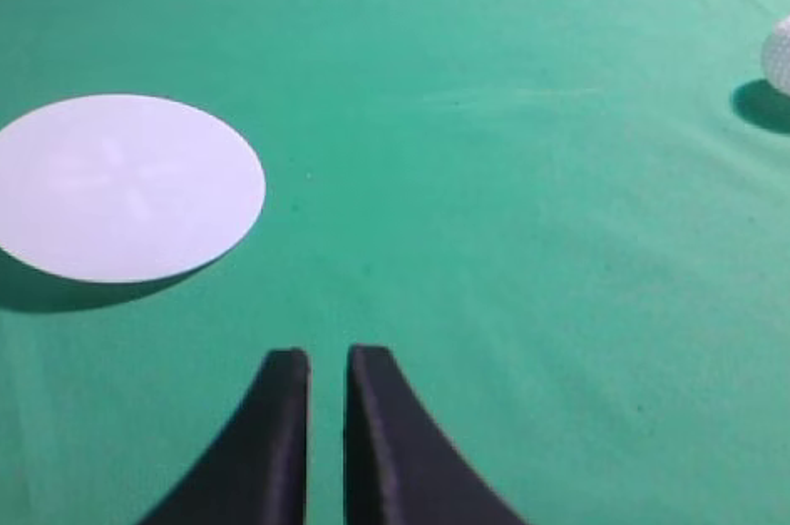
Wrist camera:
Q1. How far forward along the gripper's axis does the round white plate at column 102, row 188 sit relative to the gripper's fingertips? Answer in mm.
A1. Approx. 215 mm.

Q2. need to line the fingers up with the round white plate, which way, left or right?
A2. Looks like left.

